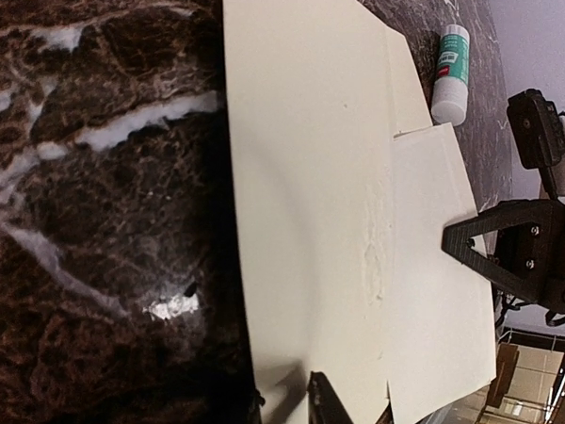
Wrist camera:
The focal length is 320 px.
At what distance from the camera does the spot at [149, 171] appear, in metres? Maybe 0.069 m.
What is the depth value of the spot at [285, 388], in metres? Depth: 0.096 m.
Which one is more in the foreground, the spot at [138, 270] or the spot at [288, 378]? It looks like the spot at [138, 270] is nearer.
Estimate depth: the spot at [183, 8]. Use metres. The spot at [183, 8] sits about 0.071 m away.
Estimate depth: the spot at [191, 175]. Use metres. About 0.077 m.
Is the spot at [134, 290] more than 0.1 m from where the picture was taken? Nope.
